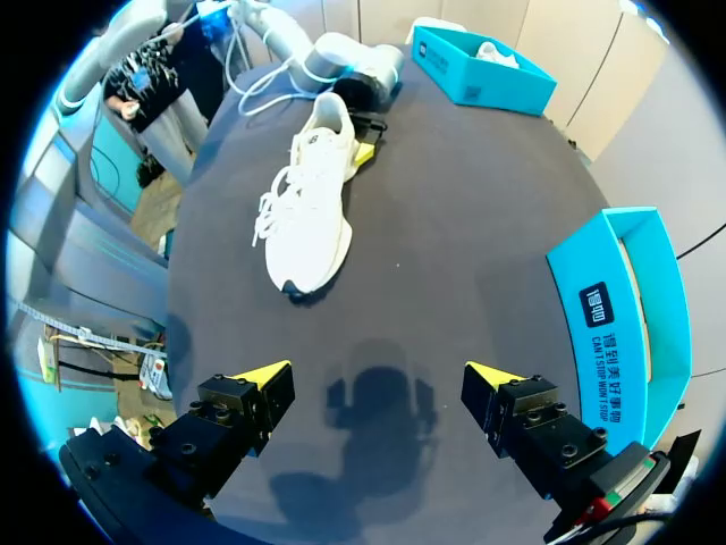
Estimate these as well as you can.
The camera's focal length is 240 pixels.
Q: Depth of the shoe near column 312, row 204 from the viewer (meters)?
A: 0.269
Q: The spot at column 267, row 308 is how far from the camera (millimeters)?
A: 294
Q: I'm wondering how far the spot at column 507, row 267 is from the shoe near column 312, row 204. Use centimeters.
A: 27.9
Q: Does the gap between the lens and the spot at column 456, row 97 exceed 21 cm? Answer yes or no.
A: Yes.
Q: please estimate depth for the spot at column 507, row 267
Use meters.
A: 0.312
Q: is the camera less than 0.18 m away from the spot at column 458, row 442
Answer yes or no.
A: No.
